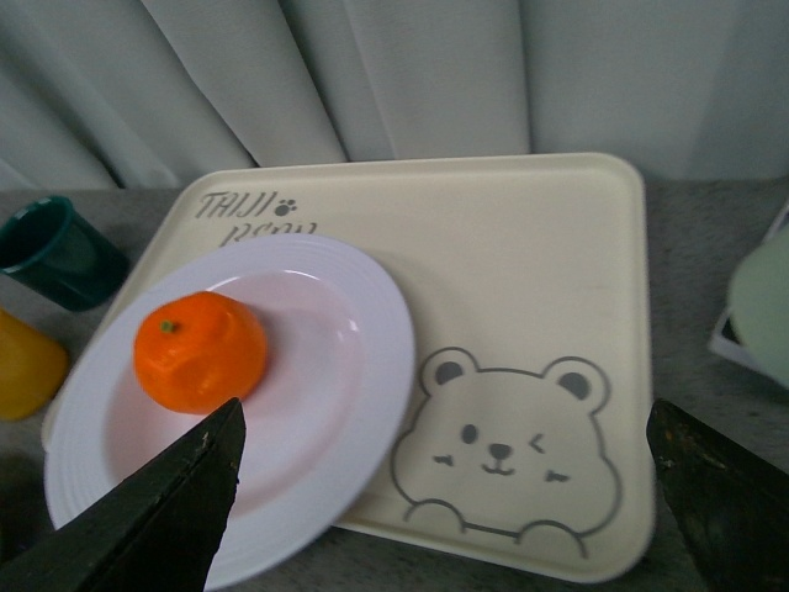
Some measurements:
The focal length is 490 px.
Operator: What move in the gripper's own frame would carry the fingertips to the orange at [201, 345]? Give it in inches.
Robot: left: 4.6in, then down: 3.5in, then forward: 5.8in
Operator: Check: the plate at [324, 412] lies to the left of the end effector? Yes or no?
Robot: yes
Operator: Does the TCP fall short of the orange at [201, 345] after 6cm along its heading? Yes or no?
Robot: yes
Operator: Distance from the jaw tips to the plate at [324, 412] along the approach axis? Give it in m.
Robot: roughly 0.146m
